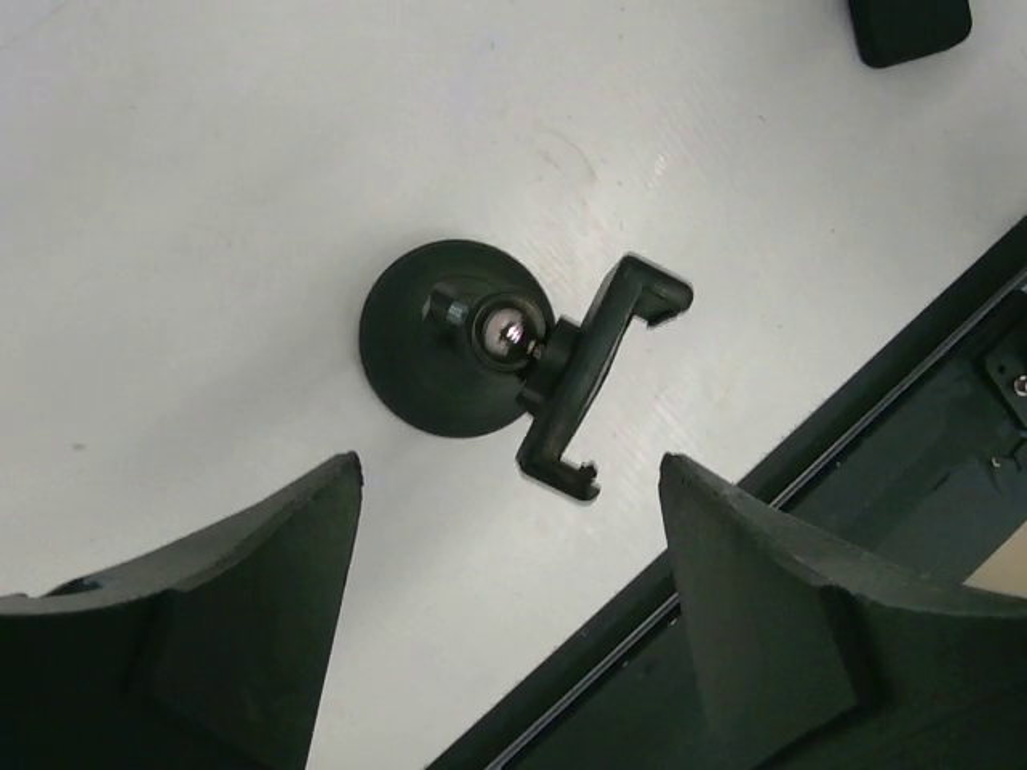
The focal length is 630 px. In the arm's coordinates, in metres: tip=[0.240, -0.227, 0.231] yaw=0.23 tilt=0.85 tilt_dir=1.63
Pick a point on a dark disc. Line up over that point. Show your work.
Dark disc: at (419, 368)
Where the gripper would land: (444, 408)
Offset right in the image ≈ -0.014 m
Offset up in the image ≈ 0.023 m
Image right, in the arm's axes = (cos(yaw), sin(yaw)) = (cos(0.23), sin(0.23)) = (0.974, 0.228)
Image up, in the arm's axes = (-sin(yaw), cos(yaw)) = (-0.228, 0.974)
Move = offset right × image right + offset up × image up = -0.014 × (0.974, 0.228) + 0.023 × (-0.228, 0.974) = (-0.019, 0.019) m
Target = tip + move = (0.240, -0.227) + (-0.019, 0.019) = (0.221, -0.208) m
Length of the move = √((-0.019)² + 0.019²) = 0.027 m
Lined up already (within 0.02 m)? 0.027 ≥ 0.02, so no
